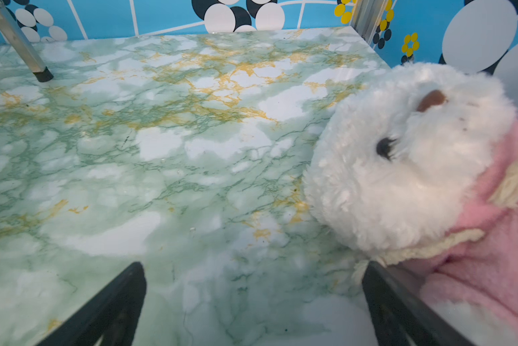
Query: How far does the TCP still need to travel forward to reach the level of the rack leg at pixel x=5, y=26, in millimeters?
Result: About 194 mm, forward only.
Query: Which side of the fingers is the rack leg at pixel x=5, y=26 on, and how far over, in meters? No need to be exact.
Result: For the rack leg at pixel x=5, y=26: 0.25 m left.
